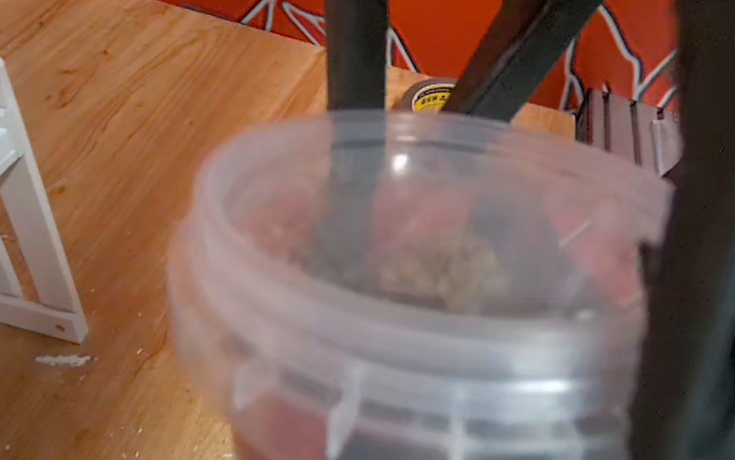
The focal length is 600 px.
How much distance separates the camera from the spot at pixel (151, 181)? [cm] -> 45.3 cm
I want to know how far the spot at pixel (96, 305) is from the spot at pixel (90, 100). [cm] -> 20.6 cm
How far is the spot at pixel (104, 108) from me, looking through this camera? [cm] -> 50.4 cm
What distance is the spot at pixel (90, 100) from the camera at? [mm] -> 511 mm
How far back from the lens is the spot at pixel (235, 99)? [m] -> 0.536 m
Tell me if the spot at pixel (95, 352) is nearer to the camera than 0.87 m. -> yep
